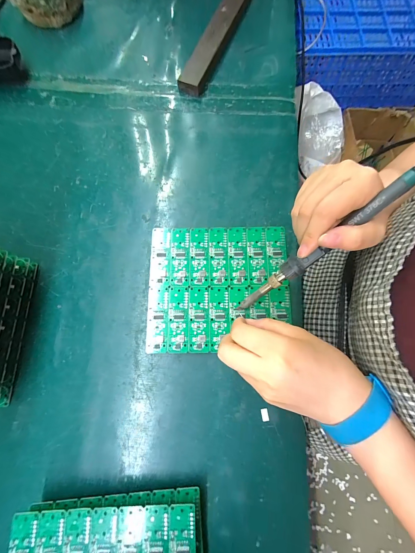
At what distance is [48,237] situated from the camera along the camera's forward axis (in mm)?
294

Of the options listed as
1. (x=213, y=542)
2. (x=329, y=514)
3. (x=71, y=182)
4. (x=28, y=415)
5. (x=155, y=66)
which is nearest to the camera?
(x=213, y=542)

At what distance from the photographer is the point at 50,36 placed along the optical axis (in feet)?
1.202

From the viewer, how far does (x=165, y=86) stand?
0.340m

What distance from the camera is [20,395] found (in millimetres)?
250

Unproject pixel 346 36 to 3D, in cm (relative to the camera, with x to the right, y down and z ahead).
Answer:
(45.9, -78.2, 77.9)

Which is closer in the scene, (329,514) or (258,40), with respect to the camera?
(258,40)

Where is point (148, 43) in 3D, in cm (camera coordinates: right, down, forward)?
(-8.3, -33.7, 35.7)

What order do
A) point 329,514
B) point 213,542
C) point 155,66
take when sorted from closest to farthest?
point 213,542 → point 155,66 → point 329,514

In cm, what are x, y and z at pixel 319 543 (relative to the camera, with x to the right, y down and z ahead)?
(36.5, 86.7, 74.3)

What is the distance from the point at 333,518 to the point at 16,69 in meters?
1.321

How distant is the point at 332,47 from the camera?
30.44 inches

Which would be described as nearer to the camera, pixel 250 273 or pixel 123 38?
pixel 250 273

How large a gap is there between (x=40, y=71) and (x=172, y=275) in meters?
0.352

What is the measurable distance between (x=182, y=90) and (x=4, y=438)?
0.453 metres

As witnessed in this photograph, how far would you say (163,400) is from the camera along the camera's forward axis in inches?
9.63

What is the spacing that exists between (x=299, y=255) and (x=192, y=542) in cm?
25.3

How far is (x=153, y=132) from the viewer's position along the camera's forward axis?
32.2 centimetres

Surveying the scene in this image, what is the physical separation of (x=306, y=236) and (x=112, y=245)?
21.5 cm

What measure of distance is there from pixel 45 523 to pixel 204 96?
48.7 cm

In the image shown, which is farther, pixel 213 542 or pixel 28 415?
pixel 28 415

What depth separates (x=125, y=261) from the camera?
0.929 ft

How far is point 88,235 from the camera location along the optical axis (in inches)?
11.55
